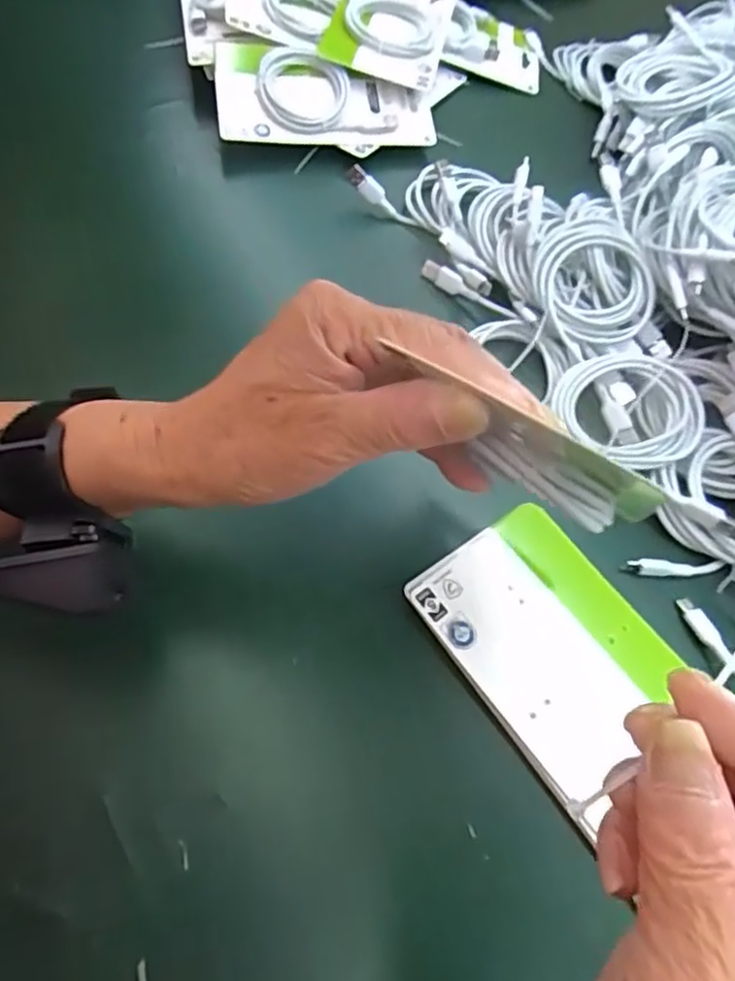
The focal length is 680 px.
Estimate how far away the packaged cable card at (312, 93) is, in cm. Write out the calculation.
Edges: (214, 90), (433, 118)
Real span ≈ 18.5 cm
Span in pixels = √((433 − 214)² + (118 − 90)²) = 221 px
Depth = focal length × real span / span in pixels = 680 × 18.5 / 221 = 56.9 cm
